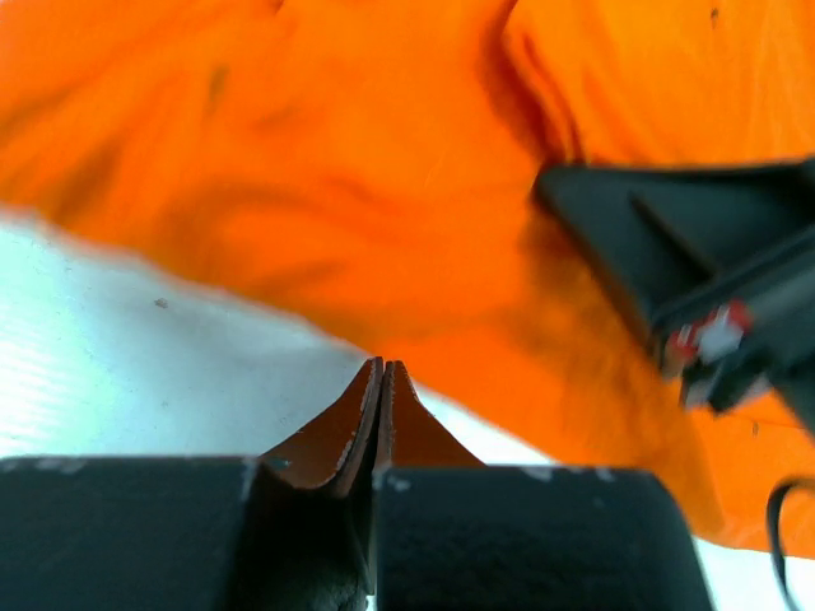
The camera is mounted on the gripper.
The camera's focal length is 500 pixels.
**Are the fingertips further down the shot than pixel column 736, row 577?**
No

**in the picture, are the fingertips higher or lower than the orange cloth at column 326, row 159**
Lower

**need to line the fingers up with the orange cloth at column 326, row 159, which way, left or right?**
Left

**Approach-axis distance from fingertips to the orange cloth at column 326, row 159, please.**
5.0 cm

